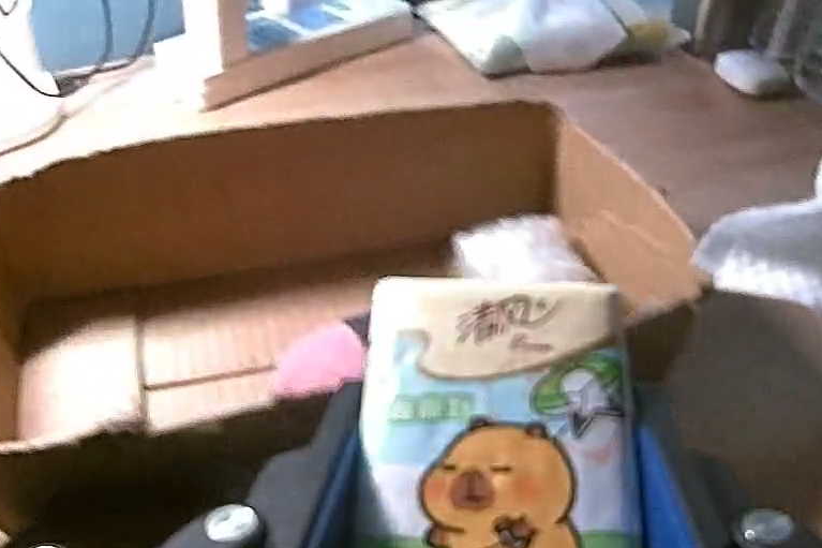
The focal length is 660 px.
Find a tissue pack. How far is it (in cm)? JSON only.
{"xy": [495, 511], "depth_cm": 9.3}
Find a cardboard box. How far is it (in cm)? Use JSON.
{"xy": [114, 307], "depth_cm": 24.5}
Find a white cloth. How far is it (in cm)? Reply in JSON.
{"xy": [780, 249], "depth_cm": 13.8}
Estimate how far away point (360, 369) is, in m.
0.204
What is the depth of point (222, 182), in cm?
25.2
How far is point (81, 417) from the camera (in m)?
0.203
